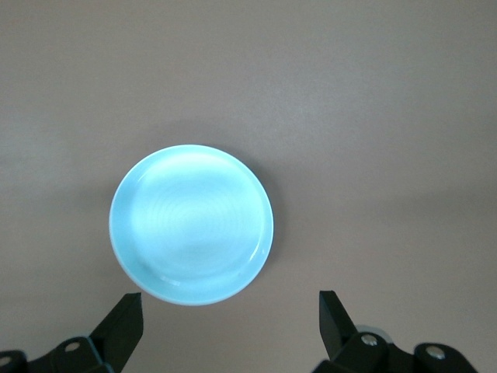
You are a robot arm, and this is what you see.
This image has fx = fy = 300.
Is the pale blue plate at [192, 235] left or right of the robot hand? left
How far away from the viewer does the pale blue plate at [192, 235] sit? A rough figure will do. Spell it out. thirty-six centimetres
